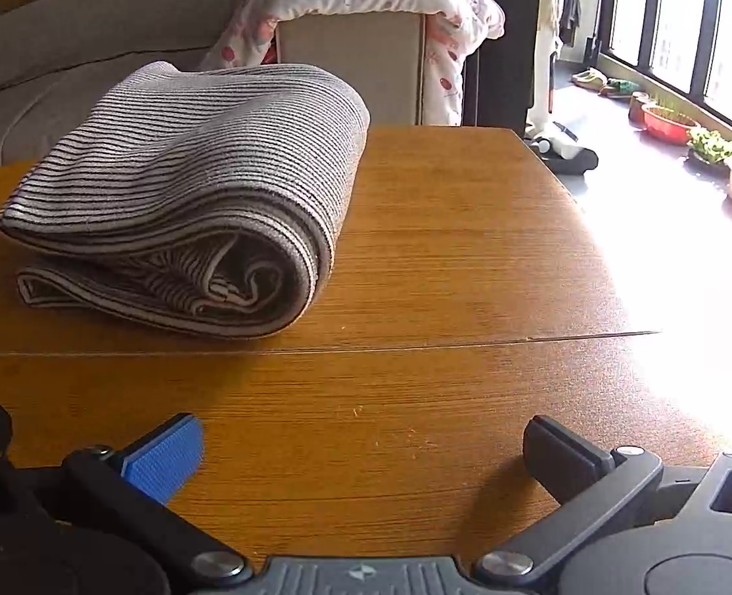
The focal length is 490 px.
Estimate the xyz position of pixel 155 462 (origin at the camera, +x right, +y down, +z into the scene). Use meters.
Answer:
(-0.051, 0.039, 0.106)

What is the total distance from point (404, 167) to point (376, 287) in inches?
5.38

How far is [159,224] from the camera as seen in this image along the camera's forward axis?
0.172 metres

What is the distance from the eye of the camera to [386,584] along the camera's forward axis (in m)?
0.051

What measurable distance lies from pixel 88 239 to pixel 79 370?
54 millimetres

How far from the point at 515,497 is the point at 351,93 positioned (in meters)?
0.211

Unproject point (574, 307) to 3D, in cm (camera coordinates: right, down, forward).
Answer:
(9.4, 0.4, 20.9)

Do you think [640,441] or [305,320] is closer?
[640,441]

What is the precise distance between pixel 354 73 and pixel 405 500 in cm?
73.3

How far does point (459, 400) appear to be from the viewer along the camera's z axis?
0.168 meters

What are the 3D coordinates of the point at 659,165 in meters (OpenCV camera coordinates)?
(1.284, -0.583, 1.827)

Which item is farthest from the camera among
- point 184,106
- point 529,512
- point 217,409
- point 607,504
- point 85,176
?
point 184,106

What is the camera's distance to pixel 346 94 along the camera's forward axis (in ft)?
0.807

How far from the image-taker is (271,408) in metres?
0.164

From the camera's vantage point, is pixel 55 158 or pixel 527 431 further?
pixel 55 158

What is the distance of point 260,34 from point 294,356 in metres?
0.643

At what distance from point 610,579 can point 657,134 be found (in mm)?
2667

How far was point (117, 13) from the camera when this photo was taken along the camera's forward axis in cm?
118.9

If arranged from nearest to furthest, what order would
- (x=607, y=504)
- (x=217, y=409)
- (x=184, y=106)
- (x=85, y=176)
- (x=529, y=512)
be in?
(x=607, y=504) → (x=529, y=512) → (x=217, y=409) → (x=85, y=176) → (x=184, y=106)

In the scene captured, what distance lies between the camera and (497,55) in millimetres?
1157

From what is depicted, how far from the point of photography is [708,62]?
199.7cm

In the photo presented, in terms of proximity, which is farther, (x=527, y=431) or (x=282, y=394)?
(x=282, y=394)

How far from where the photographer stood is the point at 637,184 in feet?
5.409
